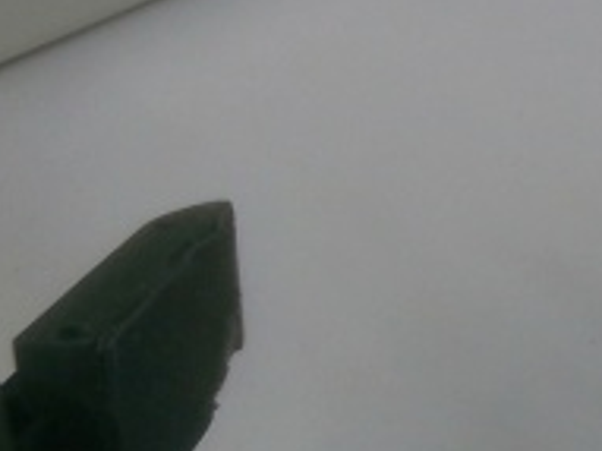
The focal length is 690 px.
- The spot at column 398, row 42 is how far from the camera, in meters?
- 0.339 meters
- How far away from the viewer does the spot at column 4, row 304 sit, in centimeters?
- 26.7 centimeters
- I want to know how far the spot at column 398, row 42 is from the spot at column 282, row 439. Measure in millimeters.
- 208 millimeters
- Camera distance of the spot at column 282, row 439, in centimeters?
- 21.3 centimeters
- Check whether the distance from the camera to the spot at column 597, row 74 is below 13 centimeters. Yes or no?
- no
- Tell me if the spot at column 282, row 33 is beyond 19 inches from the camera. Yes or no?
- no
